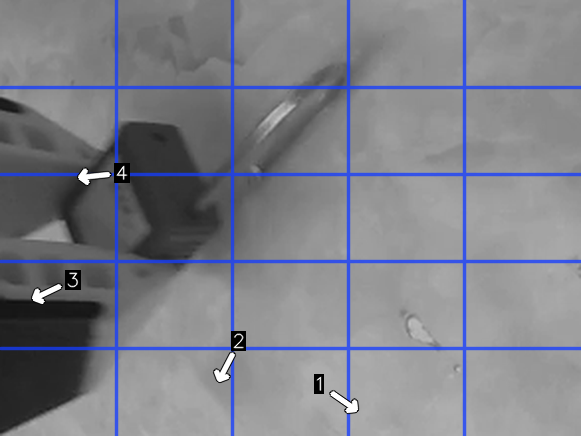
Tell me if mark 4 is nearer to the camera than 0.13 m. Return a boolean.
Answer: false
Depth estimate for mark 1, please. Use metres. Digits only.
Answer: 0.216
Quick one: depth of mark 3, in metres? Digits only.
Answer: 0.192
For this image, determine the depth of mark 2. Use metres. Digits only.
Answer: 0.259
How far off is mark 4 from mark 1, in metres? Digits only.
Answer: 0.108
